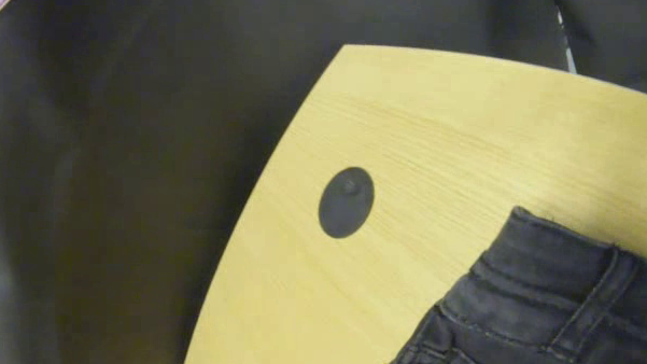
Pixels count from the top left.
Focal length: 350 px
Compute the depth of the spot at x=308, y=306 in camera coordinates. Round it. -> 26cm
Please tell me whether the spot at x=321, y=63 or the jeans seen at x=626, y=350 is farther from the camera. -> the spot at x=321, y=63
Of the two, the spot at x=512, y=44 and the spot at x=396, y=311, which is closest to the camera? -> the spot at x=396, y=311
what depth is the spot at x=377, y=24 at
Round it. -> 36cm
How far into the scene is the spot at x=393, y=151, counting from the camera? Round it. -> 25cm
Give an estimate of the distance between the jeans seen at x=626, y=350 and the spot at x=308, y=306. Round it. -> 22cm
Distance, the spot at x=393, y=151 to the spot at x=396, y=311? Round it. -> 13cm
